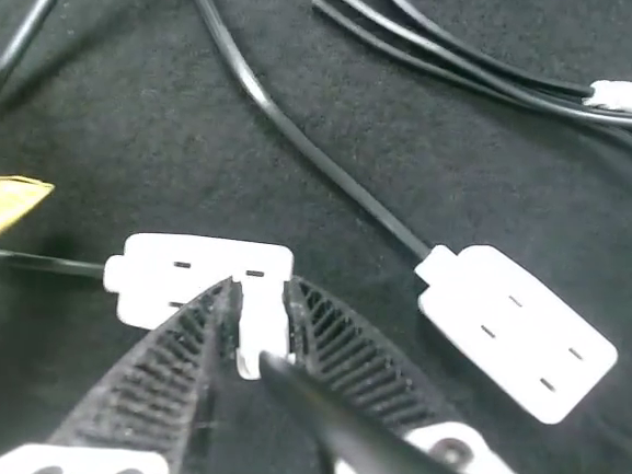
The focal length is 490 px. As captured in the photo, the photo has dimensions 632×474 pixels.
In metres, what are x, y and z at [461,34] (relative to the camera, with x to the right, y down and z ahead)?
(0.049, -0.068, 0.165)

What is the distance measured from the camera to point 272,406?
6.25 inches

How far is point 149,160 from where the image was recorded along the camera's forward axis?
16.2cm

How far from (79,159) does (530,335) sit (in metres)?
0.149

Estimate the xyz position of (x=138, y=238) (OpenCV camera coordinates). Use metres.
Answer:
(-0.055, 0.000, 0.154)

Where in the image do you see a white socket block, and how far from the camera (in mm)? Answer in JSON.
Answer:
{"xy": [191, 270], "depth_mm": 145}

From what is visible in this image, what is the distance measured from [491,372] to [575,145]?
0.081m

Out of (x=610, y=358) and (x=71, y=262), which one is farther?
(x=71, y=262)

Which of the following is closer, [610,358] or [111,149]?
[610,358]

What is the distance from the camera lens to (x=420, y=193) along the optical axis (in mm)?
162

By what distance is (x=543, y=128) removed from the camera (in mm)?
164

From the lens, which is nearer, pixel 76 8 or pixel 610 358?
pixel 610 358

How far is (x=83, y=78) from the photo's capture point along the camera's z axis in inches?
6.42

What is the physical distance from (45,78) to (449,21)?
0.443 ft

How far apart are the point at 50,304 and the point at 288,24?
0.120m

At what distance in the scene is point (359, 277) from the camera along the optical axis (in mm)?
160

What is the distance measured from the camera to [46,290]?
160mm

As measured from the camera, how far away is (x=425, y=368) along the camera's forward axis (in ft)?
0.521
